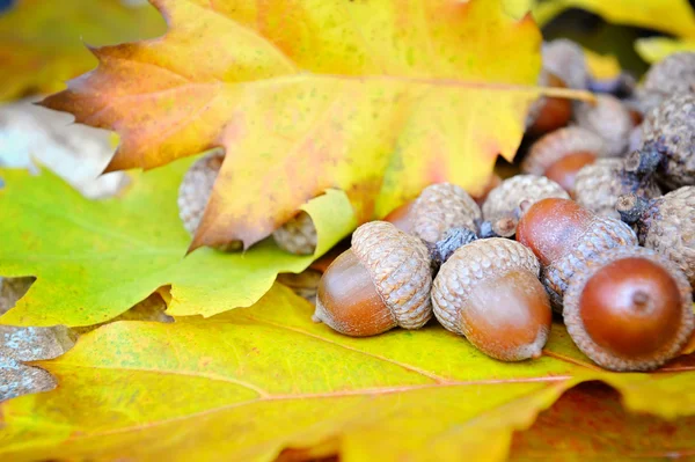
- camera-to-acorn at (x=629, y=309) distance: 4.5 inches
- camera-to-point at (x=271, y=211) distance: 5.8 inches
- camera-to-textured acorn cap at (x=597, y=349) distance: 4.7 inches
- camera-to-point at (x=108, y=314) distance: 5.5 inches
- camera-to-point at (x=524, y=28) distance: 6.1 inches
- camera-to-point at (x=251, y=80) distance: 5.9 inches
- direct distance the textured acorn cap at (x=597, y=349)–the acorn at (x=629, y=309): 0.3 inches
